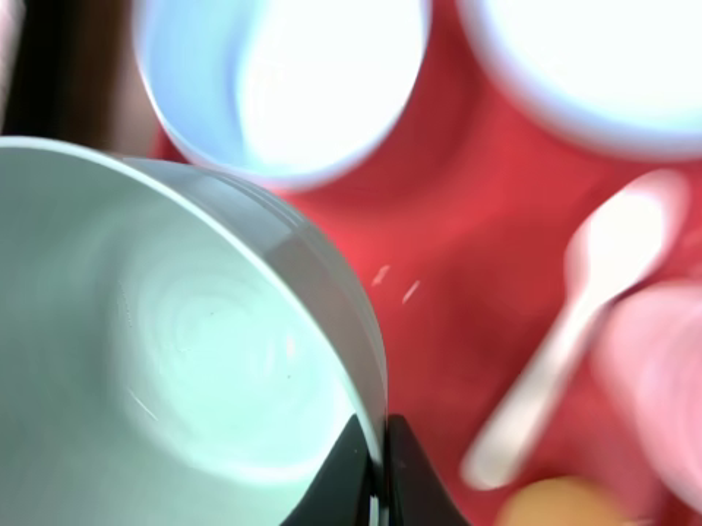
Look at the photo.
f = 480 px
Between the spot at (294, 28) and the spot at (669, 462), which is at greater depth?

Looks like the spot at (294, 28).

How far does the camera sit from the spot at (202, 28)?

The camera is 213 mm from the spot at (202, 28).

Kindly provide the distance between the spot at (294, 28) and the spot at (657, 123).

Best guess: 168 mm.

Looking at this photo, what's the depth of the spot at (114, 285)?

Close to 131 mm.

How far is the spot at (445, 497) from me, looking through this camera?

Estimated at 61 mm.

